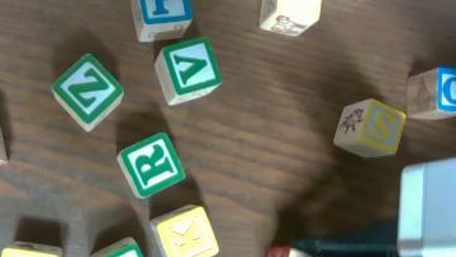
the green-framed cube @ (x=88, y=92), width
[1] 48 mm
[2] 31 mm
[2]

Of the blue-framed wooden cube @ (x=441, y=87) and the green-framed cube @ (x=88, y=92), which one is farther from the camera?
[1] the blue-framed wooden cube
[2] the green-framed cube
[1]

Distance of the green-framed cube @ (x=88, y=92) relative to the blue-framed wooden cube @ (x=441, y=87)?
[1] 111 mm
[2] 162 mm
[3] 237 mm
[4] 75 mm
[3]

